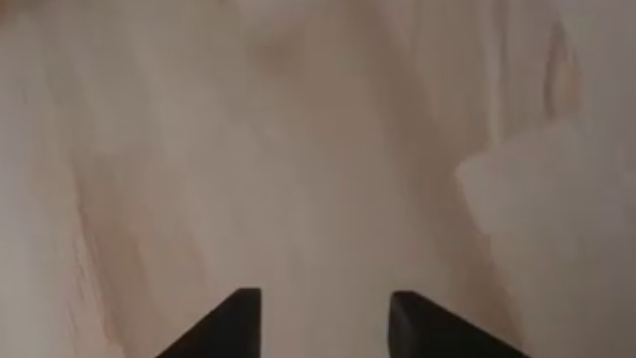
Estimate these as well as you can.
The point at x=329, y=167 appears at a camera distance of 21.5cm.
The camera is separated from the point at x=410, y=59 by 21.0cm.
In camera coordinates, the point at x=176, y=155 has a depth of 23.6cm.
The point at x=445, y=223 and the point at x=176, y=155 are 10.3cm apart.
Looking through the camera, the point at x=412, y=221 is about 20.3cm away.
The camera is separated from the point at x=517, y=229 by 19.2cm.
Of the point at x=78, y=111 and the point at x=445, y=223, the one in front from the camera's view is the point at x=445, y=223.
